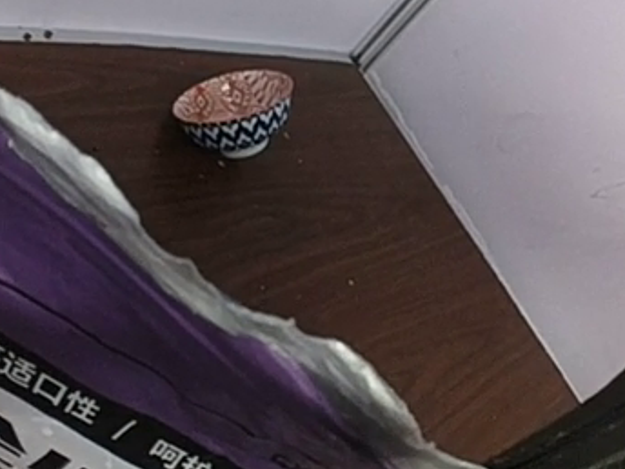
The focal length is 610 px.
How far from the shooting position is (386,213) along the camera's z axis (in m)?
0.70

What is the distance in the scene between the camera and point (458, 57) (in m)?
0.82

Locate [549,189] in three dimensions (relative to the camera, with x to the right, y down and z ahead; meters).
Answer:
(0.310, -0.057, 0.759)

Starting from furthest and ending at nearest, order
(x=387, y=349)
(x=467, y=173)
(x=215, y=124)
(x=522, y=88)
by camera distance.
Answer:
(x=467, y=173) → (x=522, y=88) → (x=387, y=349) → (x=215, y=124)

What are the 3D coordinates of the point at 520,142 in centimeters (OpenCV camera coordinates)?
(27.7, -12.2, 77.8)

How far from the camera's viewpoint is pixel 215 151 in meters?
0.56

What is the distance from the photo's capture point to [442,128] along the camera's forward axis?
0.86 metres

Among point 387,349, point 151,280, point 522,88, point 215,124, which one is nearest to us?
point 151,280

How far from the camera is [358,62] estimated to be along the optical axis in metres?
0.91

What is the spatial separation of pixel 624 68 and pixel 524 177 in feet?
0.66

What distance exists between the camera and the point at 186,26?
0.68 metres

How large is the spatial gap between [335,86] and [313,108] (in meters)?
0.08

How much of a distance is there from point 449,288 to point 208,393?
0.61 m

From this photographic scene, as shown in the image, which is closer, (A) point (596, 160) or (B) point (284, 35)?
(A) point (596, 160)

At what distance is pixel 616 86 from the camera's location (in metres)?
0.67

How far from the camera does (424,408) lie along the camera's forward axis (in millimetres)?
557

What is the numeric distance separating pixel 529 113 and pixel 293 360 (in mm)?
744

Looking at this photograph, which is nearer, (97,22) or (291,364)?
(291,364)

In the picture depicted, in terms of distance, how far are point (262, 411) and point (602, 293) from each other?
28.84 inches

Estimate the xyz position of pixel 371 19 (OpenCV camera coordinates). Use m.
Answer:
(0.082, -0.315, 0.856)

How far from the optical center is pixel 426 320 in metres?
0.63

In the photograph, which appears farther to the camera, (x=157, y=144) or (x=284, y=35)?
(x=284, y=35)

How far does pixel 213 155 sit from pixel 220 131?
6.6cm
